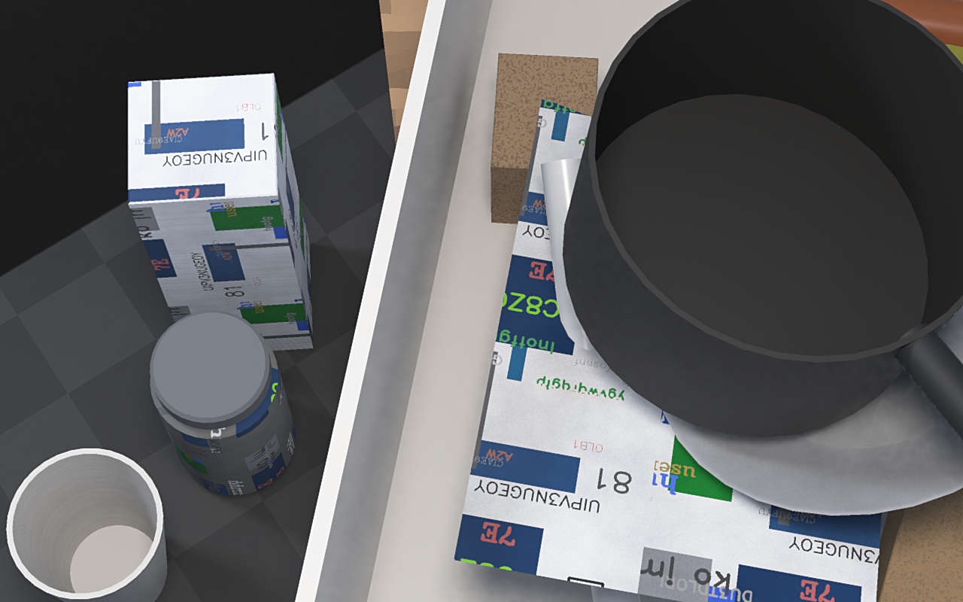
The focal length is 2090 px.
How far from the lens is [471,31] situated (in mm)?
1215

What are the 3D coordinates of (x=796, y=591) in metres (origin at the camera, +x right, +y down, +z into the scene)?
(0.156, 0.144, 1.038)

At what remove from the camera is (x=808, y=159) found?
3.616 ft

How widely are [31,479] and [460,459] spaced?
24.5cm

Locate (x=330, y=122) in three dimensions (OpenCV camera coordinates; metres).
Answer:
(-0.093, -0.110, 1.284)

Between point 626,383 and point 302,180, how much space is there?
30.8 centimetres

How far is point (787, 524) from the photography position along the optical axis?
105.8 centimetres

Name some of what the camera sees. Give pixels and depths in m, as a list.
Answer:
- jar (223, 402): 1.080 m
- box (221, 202): 1.034 m

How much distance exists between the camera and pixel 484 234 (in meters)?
1.251

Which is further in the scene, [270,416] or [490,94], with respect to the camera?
[490,94]

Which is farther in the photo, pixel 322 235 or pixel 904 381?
pixel 322 235

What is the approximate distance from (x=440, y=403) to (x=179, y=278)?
0.180 metres

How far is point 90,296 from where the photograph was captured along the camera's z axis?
48.88 inches

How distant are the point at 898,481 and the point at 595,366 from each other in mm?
175

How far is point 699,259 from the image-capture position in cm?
107.4

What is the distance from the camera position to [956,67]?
100.4 cm

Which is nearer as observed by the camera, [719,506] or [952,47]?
[719,506]

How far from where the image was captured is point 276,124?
3.452 feet
